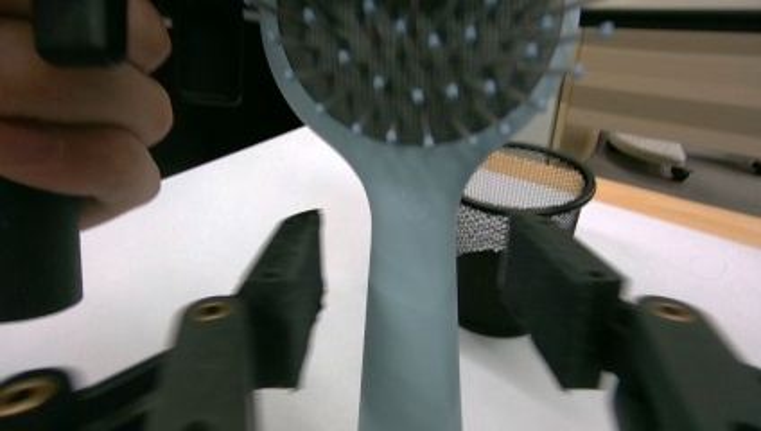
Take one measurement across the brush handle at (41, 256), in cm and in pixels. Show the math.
Actual size ≈ 3.2 cm
Opposite edges: (41, 191), (41, 315)
Apparent size = 315 − 191 = 124 px
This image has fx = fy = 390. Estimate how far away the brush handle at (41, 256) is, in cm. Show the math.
Depth = focal length × actual size / apparent size = 390 × 3.2 / 124 = 10.1 cm
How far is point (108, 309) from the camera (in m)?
0.28
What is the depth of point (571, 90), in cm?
131.9
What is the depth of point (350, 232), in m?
0.35
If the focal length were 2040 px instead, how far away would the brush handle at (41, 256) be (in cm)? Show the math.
Depth = focal length × actual size / apparent size = 2040 × 3.2 / 124 = 52.6 cm
